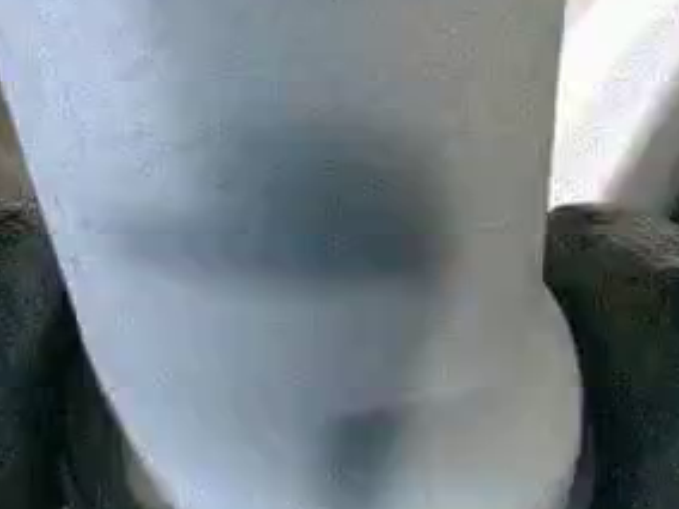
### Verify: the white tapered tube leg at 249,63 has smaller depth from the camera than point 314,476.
yes

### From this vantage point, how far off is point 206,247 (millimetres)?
about 60 millimetres

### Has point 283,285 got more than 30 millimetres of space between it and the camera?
yes

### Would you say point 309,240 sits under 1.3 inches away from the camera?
no

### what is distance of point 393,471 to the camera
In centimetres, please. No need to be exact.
about 7 centimetres

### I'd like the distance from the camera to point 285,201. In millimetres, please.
about 57 millimetres

